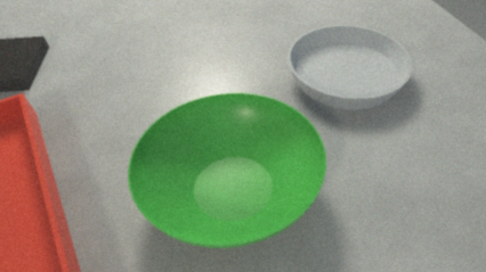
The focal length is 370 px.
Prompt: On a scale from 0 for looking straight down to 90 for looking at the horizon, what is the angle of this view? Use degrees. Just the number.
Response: 43

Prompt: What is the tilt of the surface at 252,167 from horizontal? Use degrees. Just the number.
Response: 1

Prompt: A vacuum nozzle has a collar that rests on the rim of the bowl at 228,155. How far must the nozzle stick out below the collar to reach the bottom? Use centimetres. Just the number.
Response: 3.6

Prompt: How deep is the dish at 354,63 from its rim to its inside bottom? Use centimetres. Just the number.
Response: 1.6

